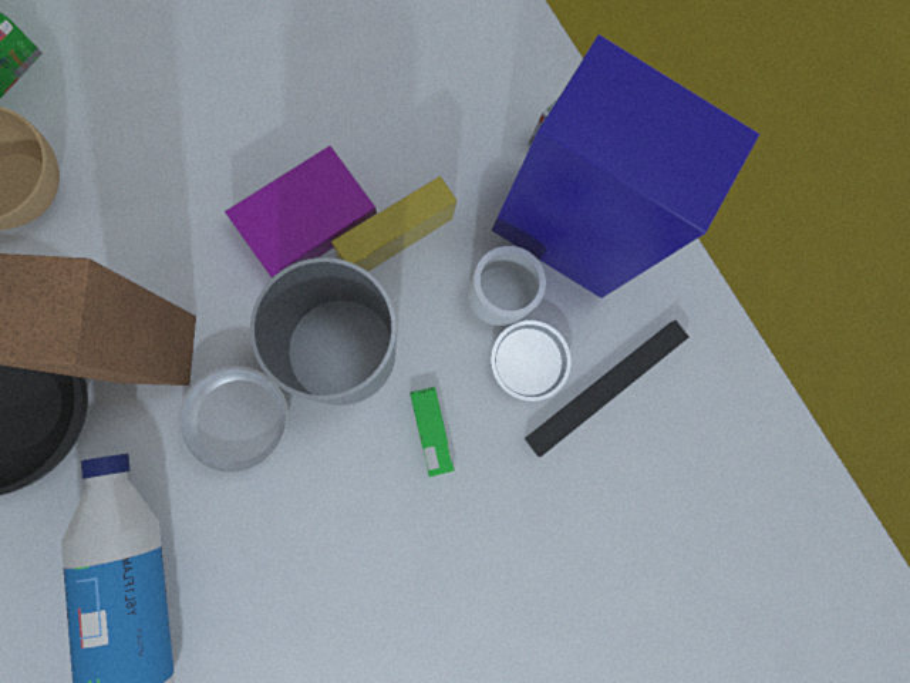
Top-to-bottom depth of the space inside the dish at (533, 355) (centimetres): 1
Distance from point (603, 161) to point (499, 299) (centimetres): 18
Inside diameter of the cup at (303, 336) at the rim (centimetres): 8
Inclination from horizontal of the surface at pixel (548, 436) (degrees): 1
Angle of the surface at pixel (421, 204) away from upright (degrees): 90
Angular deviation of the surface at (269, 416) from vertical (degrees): 90
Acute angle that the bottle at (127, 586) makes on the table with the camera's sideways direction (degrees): 81
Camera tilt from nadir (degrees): 10
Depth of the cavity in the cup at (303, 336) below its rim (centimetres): 12
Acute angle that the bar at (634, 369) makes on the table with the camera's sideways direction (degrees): 37
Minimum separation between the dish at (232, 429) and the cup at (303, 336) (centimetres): 1
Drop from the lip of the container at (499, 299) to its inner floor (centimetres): 4
